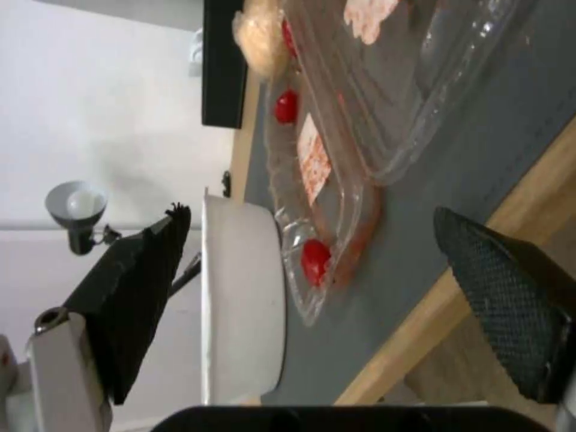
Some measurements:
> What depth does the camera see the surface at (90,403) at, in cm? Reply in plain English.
In this image, the depth of the surface at (90,403) is roughly 5.9 centimetres.
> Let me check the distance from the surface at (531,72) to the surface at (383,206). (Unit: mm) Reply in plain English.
The straight-line distance between the surface at (531,72) and the surface at (383,206) is 91 millimetres.
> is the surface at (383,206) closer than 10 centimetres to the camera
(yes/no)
no
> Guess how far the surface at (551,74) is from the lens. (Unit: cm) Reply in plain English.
The surface at (551,74) has a depth from the camera of 9.1 centimetres.
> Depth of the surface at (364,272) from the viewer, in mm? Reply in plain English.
The surface at (364,272) is at a depth of 201 millimetres.
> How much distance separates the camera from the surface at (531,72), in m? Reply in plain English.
From the lens, the surface at (531,72) is about 0.097 metres away.
